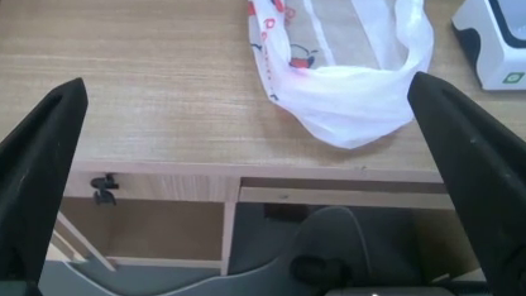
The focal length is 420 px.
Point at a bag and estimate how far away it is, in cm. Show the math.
Location: (340, 29)
Edges: (250, 42), (422, 10)
Size in the image = √((422 - 250)² + (42 - 10)²) = 175 px
Real size ≈ 20.5 cm
Distance = focal length · real size / size in the image = 420 · 20.5 / 175 = 49.2 cm
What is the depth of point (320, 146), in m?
0.428
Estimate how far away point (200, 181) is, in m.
0.492
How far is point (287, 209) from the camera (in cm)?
111.4
